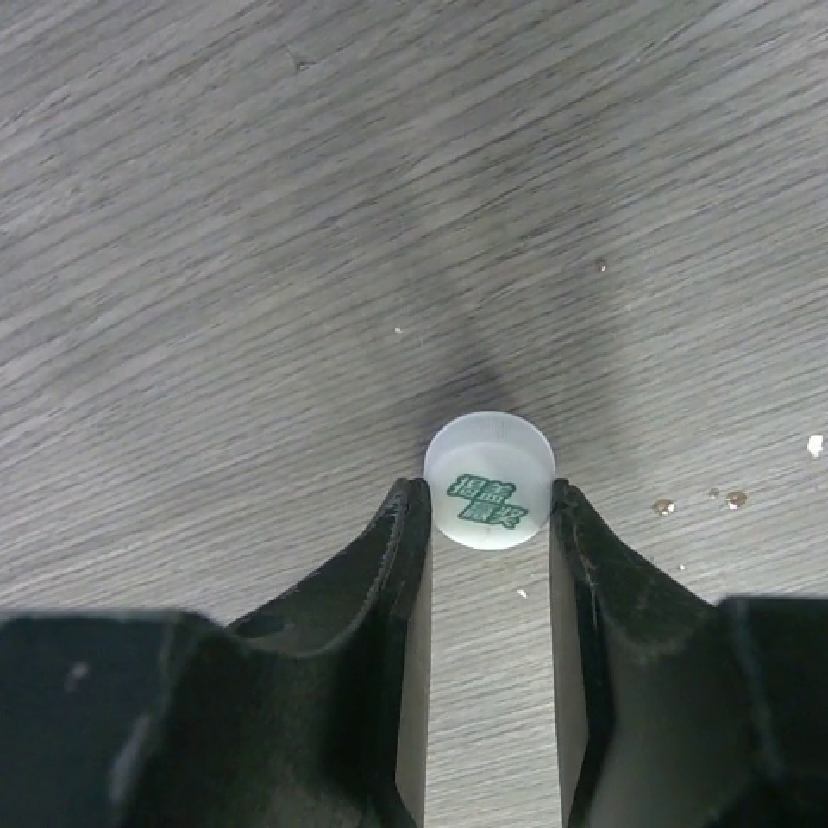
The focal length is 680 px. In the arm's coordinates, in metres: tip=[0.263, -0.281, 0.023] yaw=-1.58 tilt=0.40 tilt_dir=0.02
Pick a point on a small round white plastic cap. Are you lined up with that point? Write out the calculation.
Small round white plastic cap: at (489, 461)
Where the gripper would land: (491, 500)
Offset right in the picture ≈ 0.000 m
Offset up in the picture ≈ 0.010 m
Picture right, in the arm's axes = (cos(yaw), sin(yaw)) = (cos(-1.58), sin(-1.58)) = (-0.009, -1.000)
Picture up, in the arm's axes = (-sin(yaw), cos(yaw)) = (1.000, -0.009)
Move = offset right · picture right + offset up · picture up = 0.000 · (-0.009, -1.000) + 0.010 · (1.000, -0.009) = (0.010, 0.000) m
Goal = tip + move = (0.263, -0.281) + (0.010, 0.000) = (0.273, -0.281) m
Distance to move = √(0.010² + 0.000²) = 0.010 m
Lined up (within 0.02 m)? 0.010 < 0.02, so yes
